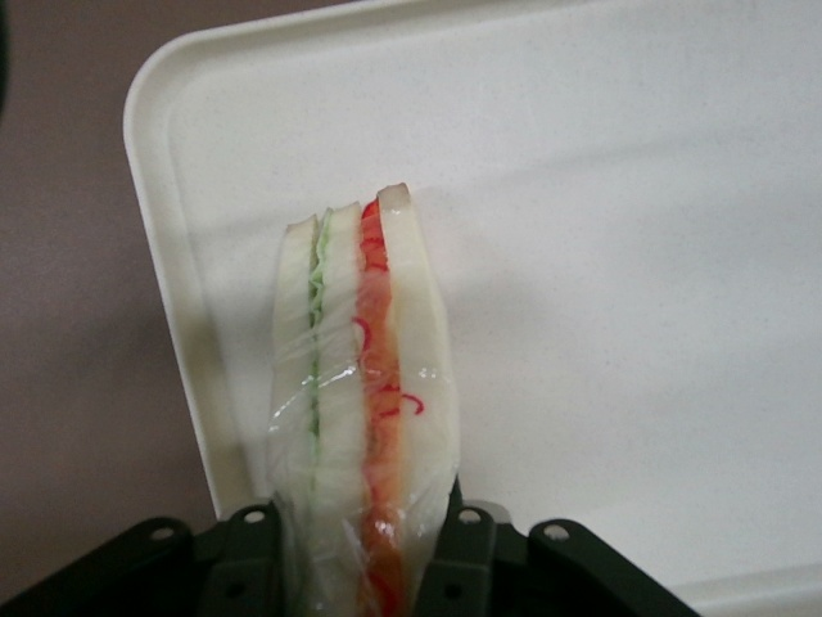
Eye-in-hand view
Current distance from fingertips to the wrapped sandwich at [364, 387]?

1.8 in

